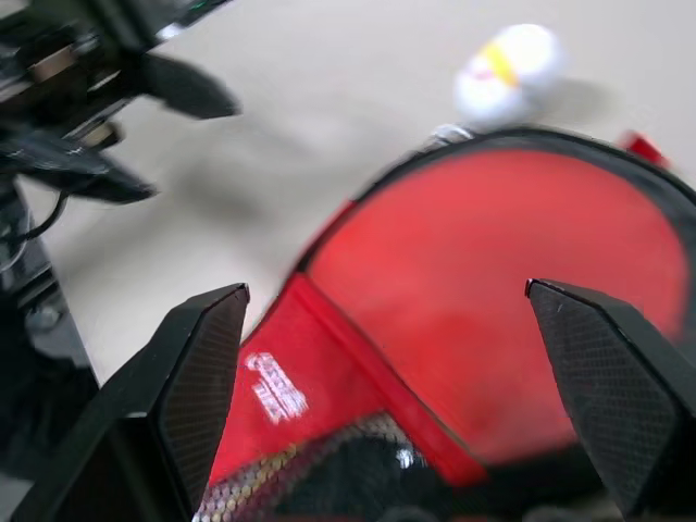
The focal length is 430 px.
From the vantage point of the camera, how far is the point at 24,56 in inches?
7.01

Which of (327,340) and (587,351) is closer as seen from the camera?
(587,351)

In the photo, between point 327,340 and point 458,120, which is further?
point 458,120

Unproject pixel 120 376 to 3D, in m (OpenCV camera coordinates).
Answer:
(-0.033, 0.017, 0.063)

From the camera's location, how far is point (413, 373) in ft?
0.569

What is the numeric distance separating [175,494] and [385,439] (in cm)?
11.3

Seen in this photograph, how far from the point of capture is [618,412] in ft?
0.227

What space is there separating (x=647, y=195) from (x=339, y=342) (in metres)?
0.146

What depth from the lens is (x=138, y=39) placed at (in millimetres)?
215

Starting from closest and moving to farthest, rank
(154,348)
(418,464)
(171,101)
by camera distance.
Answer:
(154,348)
(418,464)
(171,101)

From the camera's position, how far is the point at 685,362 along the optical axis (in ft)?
0.209

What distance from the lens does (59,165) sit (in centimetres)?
16.8

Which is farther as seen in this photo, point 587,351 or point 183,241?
point 183,241

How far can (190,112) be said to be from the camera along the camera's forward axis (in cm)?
22.2

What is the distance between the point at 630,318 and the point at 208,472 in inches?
3.07

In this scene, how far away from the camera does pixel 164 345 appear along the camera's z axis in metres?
0.068

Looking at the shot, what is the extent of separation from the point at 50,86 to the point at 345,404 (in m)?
0.191

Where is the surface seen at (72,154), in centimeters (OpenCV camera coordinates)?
(-10.9, -4.3, 17.0)

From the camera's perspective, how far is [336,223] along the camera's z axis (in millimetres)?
237

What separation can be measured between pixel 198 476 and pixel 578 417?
0.070 metres

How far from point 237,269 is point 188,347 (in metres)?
0.196

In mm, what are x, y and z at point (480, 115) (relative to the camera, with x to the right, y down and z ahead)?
(84, -88, 258)

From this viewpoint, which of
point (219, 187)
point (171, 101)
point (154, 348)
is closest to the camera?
point (154, 348)
